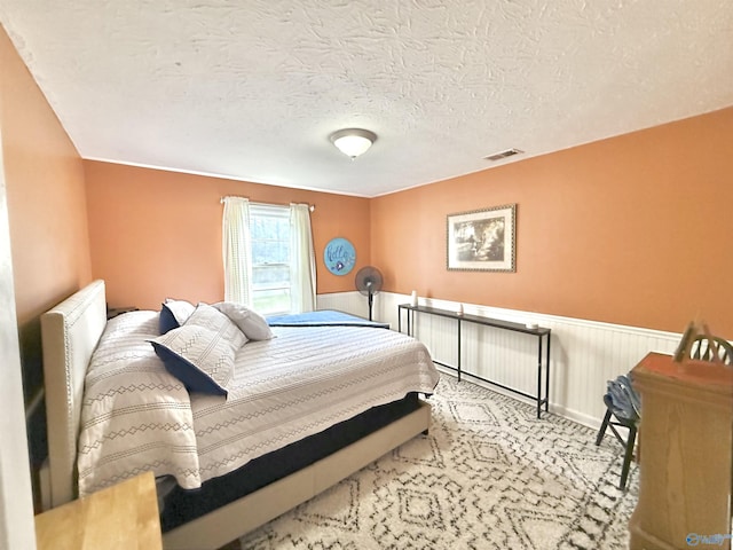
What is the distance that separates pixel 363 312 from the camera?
4.73 meters

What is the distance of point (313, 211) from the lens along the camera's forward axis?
4137 millimetres

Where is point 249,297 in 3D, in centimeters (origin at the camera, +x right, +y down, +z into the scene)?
(-137, 26, 355)

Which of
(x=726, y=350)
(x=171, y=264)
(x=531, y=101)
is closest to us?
(x=726, y=350)

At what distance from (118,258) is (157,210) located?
58 centimetres

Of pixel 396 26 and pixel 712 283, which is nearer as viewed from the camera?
pixel 396 26

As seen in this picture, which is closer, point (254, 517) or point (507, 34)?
point (507, 34)

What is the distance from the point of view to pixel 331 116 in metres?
1.95

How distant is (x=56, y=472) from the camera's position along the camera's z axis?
1.10 metres

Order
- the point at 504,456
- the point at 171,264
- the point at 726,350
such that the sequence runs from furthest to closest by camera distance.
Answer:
1. the point at 171,264
2. the point at 504,456
3. the point at 726,350

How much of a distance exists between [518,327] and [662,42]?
210cm

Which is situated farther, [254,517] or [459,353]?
[459,353]

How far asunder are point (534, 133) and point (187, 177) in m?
3.29

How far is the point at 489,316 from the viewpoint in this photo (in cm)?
323

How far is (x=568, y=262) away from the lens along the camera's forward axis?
2615mm

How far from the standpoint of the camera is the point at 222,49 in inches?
52.1

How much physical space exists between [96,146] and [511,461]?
391cm

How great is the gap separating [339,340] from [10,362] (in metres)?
1.90

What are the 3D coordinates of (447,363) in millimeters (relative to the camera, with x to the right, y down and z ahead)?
(984, 1081, 3707)

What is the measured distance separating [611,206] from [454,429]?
214 cm

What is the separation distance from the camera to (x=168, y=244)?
10.2 feet

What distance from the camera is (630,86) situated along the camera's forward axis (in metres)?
1.64

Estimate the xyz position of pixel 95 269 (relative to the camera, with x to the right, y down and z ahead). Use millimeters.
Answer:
(-2467, -47, 2771)
